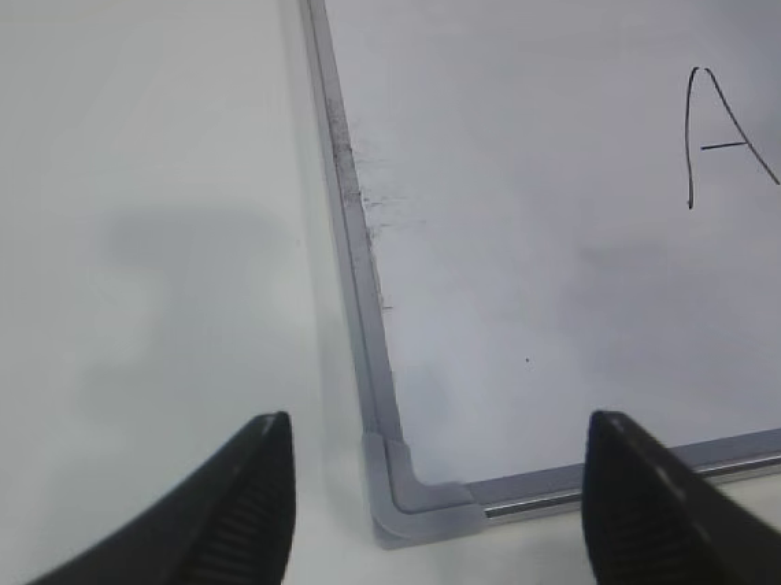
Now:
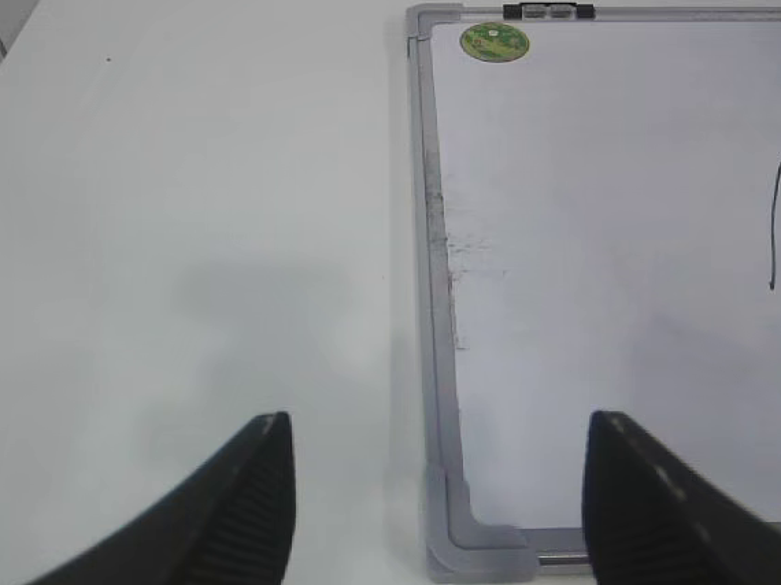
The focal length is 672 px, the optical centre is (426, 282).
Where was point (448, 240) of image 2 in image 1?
[362, 194]
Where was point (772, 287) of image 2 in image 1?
[690, 205]
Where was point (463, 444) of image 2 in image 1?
[399, 406]
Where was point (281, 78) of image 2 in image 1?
[159, 31]
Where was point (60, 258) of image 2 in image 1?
out of view
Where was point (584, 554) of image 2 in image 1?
[528, 502]
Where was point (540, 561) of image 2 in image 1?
[487, 513]
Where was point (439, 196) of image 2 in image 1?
[347, 148]
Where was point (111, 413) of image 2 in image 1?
[16, 424]
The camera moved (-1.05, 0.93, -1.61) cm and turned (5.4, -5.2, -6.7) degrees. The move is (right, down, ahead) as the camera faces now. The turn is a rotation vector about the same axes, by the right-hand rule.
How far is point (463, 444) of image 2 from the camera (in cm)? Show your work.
Same point in image 1: (399, 406)
Lens distortion: small
With the camera's turn undone = (399, 406) rotated by (-5.4, 5.2, 6.7) degrees = (442, 472)
Parallax in y = 472 - 444 = 28 px
Pixels from centre = 472 - 282 = 190 px
Depth = (focal length * move down - pixels from centre * move ahead) / parallax = (672 * 0.93 - 190 * (-1.61)) / 28 = (624.96 - (-305.9)) / 28 = 930.86 / 28 = 33.2 cm
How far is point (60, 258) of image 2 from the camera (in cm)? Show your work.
Same point in image 1: out of view, so can't triangulate
Depth: about 39.7 cm
